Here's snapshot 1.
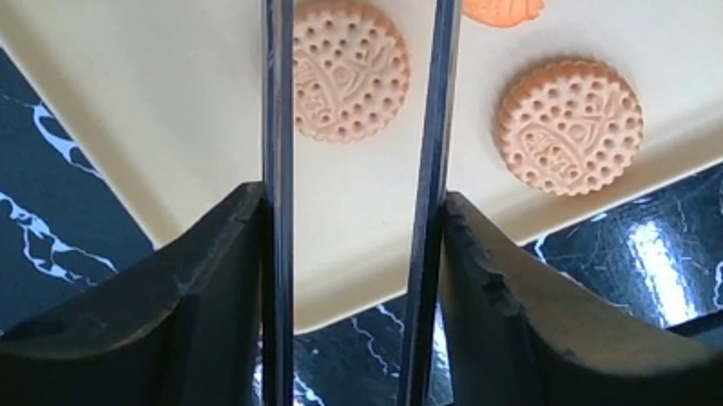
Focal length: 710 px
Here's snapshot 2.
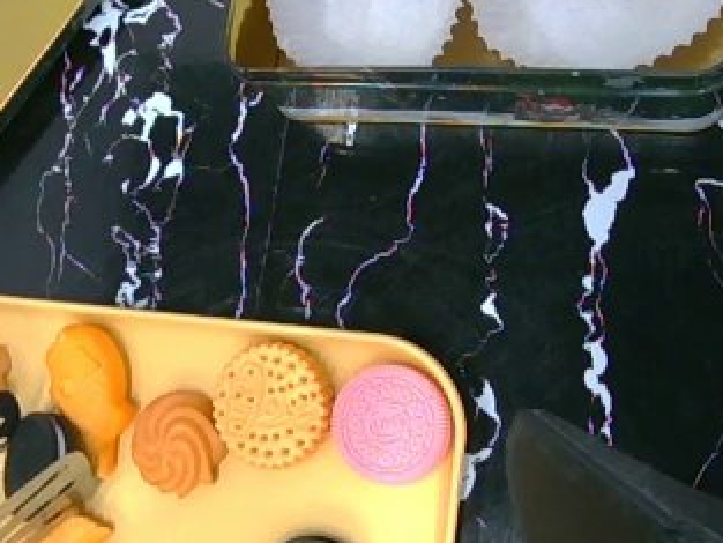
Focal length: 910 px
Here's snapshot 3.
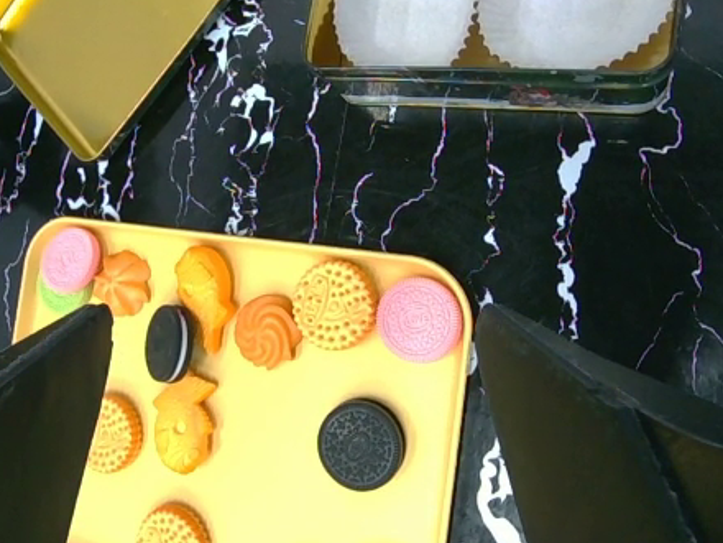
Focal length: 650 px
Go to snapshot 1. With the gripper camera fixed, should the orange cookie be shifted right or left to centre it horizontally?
left
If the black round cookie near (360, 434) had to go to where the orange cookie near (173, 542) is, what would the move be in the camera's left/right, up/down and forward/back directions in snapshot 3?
left 105 millimeters / down 75 millimeters / forward 40 millimeters
